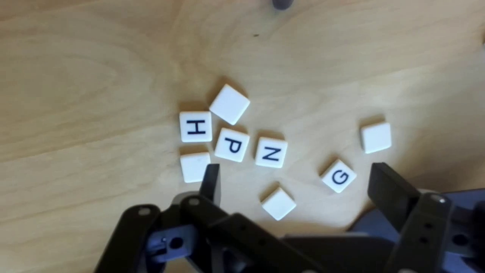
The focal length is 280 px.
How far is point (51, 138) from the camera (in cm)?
16.7
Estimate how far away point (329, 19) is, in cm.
16.1
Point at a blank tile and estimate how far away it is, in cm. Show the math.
Location: (278, 204)
Opposite edges: (269, 213), (288, 195)
Size in the image = sqrt((288 - 269)^2 + (213 - 195)^2) = 26 px
Physical size: about 1.9 cm
Depth = focal length * physical size / size in the image = 280 * 1.9 / 26 = 20.5 cm
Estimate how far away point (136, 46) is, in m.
0.155
